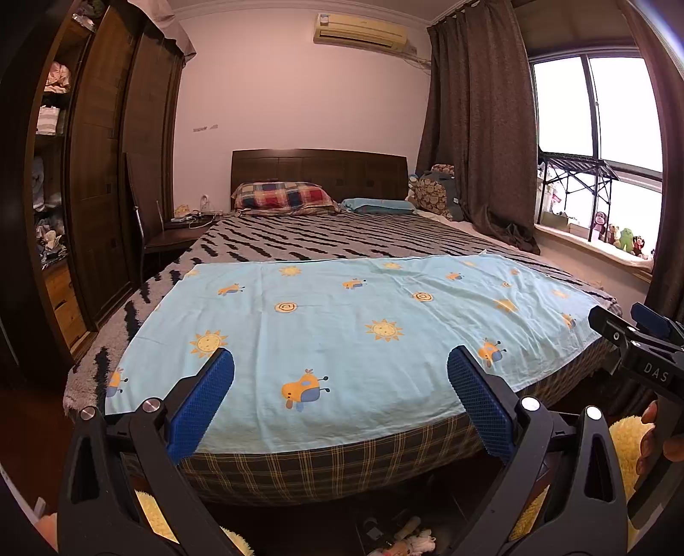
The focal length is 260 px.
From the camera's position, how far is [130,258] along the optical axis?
1210 mm

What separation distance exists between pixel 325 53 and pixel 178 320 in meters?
2.376

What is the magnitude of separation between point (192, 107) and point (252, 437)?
2364 millimetres

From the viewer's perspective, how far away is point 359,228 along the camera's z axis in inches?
51.58

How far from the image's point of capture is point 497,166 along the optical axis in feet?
4.302

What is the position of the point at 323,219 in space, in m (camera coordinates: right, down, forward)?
(-0.112, -0.336, 1.543)

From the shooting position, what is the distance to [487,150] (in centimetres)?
137.8

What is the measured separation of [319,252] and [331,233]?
33.3 cm

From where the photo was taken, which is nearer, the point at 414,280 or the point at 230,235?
the point at 414,280

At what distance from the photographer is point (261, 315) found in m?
0.458

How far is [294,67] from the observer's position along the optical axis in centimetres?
167.4

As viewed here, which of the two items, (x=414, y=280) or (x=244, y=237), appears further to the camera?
(x=244, y=237)

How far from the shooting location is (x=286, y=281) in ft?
2.044

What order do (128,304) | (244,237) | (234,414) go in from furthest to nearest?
(244,237) > (128,304) > (234,414)

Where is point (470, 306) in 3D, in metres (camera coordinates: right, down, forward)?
(0.261, 0.061, 0.492)

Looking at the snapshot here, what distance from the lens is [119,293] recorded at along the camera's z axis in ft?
3.726

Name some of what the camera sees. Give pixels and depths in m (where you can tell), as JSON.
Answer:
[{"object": "wide bed", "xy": [325, 466], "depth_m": 0.260}, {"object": "light blue sun-print sheet", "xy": [342, 342], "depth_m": 0.392}, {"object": "zebra-striped blanket", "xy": [325, 242]}]

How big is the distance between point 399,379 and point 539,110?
267.7cm
